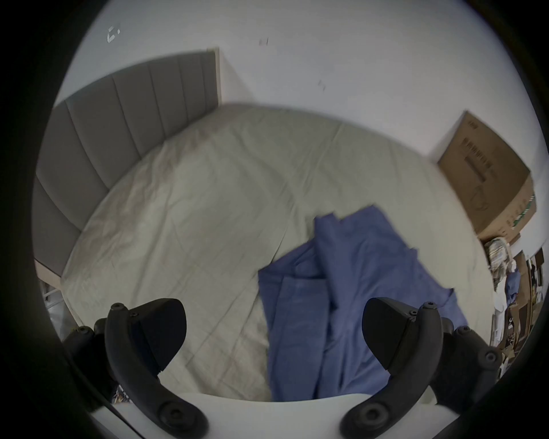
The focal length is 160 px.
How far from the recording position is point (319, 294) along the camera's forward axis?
0.228m

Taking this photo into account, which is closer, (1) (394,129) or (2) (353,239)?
(2) (353,239)

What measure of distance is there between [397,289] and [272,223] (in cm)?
27.5

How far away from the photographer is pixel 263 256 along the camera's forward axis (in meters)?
0.261

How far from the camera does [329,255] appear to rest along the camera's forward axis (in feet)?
0.831

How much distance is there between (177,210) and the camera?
0.300 m

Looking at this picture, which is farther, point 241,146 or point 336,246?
point 241,146

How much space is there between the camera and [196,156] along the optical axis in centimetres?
41.7

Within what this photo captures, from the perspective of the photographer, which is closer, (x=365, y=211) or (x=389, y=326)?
(x=389, y=326)

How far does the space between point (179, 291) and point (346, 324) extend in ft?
0.865

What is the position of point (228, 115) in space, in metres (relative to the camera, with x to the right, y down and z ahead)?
(-0.216, -0.490, 0.637)

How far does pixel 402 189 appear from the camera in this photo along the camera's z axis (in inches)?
16.33

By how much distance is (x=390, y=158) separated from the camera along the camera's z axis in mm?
527

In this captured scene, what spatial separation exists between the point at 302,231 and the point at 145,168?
0.496 meters

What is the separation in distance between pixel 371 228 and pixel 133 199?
571 mm

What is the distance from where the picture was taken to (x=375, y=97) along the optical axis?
1.920ft

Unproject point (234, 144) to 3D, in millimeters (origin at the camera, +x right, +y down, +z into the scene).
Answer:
(-124, -234, 459)

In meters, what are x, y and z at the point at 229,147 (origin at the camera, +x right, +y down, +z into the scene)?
(-0.136, -0.218, 0.447)

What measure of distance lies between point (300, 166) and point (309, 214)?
0.161 metres

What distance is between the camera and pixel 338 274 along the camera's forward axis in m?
0.238

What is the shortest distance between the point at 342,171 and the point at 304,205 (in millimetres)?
191

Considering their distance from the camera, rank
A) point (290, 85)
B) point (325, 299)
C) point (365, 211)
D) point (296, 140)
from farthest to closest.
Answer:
1. point (290, 85)
2. point (296, 140)
3. point (365, 211)
4. point (325, 299)

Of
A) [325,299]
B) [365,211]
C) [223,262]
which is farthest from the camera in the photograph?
[365,211]
